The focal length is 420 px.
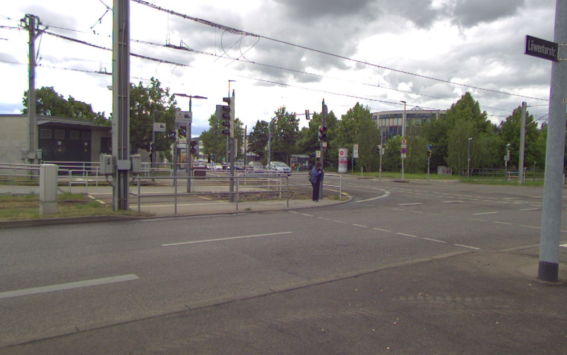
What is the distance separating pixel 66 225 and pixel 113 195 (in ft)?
7.75

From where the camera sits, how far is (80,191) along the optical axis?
15330mm

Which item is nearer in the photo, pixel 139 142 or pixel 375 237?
pixel 375 237

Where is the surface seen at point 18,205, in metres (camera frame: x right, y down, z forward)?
(-7.69, 0.78, 11.56)

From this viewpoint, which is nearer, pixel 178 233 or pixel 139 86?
pixel 178 233

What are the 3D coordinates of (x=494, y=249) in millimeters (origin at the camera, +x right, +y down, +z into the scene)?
(3451, 1127, 7167)

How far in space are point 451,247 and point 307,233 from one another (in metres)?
2.66

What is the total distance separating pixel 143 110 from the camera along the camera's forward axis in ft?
103

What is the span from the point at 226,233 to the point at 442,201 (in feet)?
36.3

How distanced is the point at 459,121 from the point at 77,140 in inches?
1875

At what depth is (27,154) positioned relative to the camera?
2095 cm

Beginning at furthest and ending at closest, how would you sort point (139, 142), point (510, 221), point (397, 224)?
point (139, 142) → point (510, 221) → point (397, 224)

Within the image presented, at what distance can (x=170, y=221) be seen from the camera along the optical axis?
9522mm

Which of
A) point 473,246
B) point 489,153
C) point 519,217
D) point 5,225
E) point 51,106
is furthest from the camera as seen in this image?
point 489,153

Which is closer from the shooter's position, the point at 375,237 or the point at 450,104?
the point at 375,237

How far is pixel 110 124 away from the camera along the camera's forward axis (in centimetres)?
1076

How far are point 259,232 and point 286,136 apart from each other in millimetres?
70029

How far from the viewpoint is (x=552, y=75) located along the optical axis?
16.9 ft

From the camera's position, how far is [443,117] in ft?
219

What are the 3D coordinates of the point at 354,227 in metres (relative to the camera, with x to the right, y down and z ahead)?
(1.59, 1.07, 9.54)

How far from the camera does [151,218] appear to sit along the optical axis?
9.89m

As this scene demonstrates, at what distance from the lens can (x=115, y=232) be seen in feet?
25.8

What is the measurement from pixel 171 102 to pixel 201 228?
25521 millimetres
